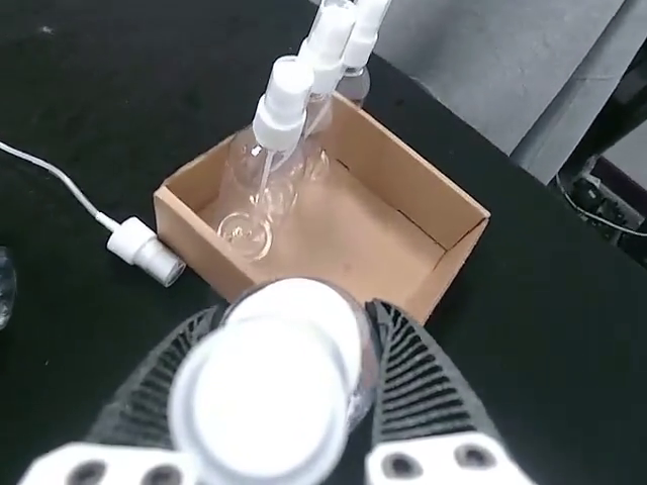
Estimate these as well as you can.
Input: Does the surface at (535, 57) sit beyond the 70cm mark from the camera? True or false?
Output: false
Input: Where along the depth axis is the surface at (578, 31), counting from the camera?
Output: 47.3cm
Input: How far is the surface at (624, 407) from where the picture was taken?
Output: 30.8cm
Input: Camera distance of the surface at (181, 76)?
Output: 34.4cm
